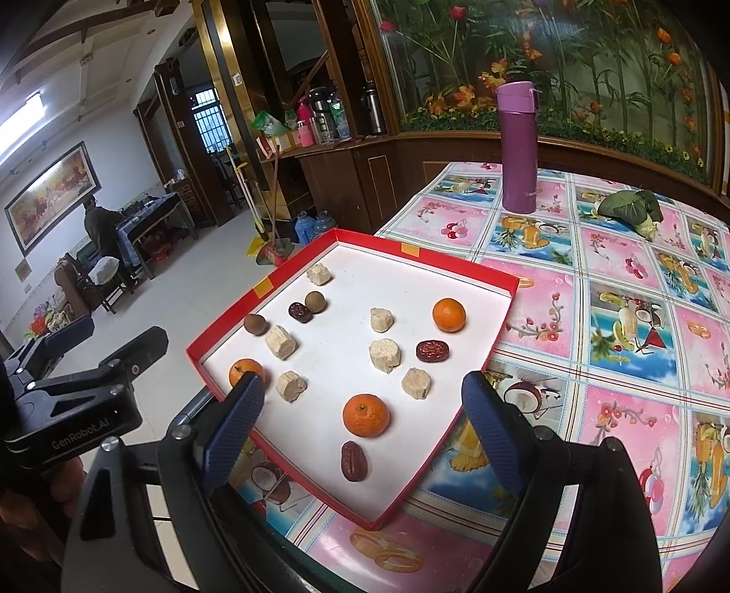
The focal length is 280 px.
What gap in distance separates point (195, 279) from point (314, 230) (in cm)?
140.1

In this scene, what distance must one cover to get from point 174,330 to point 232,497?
2049 millimetres

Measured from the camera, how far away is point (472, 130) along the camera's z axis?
1079mm

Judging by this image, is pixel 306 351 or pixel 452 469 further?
pixel 306 351

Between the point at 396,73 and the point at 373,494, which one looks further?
the point at 396,73

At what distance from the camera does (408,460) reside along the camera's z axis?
0.577 ft

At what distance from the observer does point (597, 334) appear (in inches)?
8.11

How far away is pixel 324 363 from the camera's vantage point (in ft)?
0.836

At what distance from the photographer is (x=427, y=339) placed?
0.253 m

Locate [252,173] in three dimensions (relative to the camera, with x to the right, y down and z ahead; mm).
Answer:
(-872, -1019, 1958)

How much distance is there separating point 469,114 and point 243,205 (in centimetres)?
346.3

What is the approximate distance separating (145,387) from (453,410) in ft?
6.454

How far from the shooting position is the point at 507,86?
274 mm

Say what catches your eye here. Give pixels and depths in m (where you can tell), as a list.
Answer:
- date (355, 461): 0.172 m
- purple bottle (519, 148): 0.334 m
- shallow red tray (456, 273): 0.303 m
- leafy green vegetable (631, 210)
- tabletop (615, 319)

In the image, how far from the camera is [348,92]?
1.242 m

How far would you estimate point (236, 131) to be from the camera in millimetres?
1780

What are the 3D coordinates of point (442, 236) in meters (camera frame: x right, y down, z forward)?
(0.118, -0.095, 0.394)
